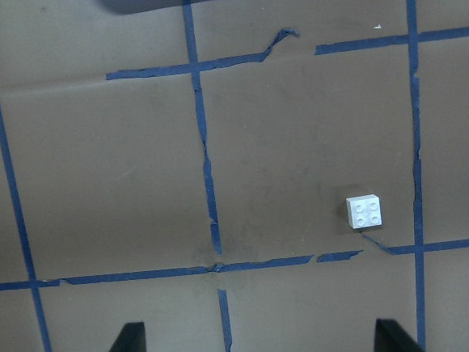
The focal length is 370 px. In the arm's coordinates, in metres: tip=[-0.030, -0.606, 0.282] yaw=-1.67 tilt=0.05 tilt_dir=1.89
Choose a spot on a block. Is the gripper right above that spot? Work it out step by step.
Block: at (364, 214)
Going straight down, the gripper lands at: (252, 215)
Gap right in the image ≈ 0.125 m
Gap up in the image ≈ 0.005 m
Image right, in the arm's axes = (cos(yaw), sin(yaw)) = (cos(-1.67), sin(-1.67)) = (-0.099, -0.995)
Image up, in the arm's axes = (-sin(yaw), cos(yaw)) = (0.995, -0.099)
Move = gap right * image right + gap up * image up = 0.125 * (-0.099, -0.995) + 0.005 * (0.995, -0.099) = (-0.007, -0.125) m
New position = tip + move = (-0.030, -0.606) + (-0.007, -0.125) = (-0.037, -0.731) m
Length of the move = sqrt((-0.007)^2 + (-0.125)^2) = 0.125 m
Lined up (within 0.02 m)? 0.125 >= 0.02, so no
